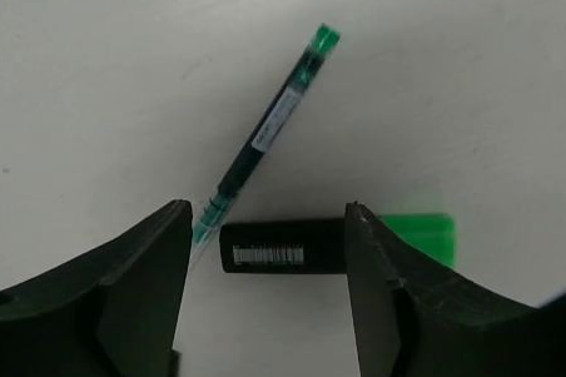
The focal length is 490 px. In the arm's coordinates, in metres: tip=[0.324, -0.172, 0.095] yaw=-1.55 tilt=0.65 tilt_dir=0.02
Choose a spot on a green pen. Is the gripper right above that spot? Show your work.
Green pen: pixel (283, 105)
Spot straight below the gripper: (273, 156)
Offset right in the picture ≈ 0.004 m
Offset up in the picture ≈ 0.023 m
Picture right, in the arm's axes = (cos(yaw), sin(yaw)) = (cos(-1.55), sin(-1.55)) = (0.021, -1.000)
Picture up, in the arm's axes = (-sin(yaw), cos(yaw)) = (1.000, 0.021)
Move = offset right · picture right + offset up · picture up = 0.004 · (0.021, -1.000) + 0.023 · (1.000, 0.021) = (0.023, -0.004) m
New position = tip + move = (0.324, -0.172) + (0.023, -0.004) = (0.347, -0.176) m
Length of the move = √(0.023² + (-0.004)²) = 0.023 m
Lined up (within 0.02 m)? 0.023 ≥ 0.02, so no
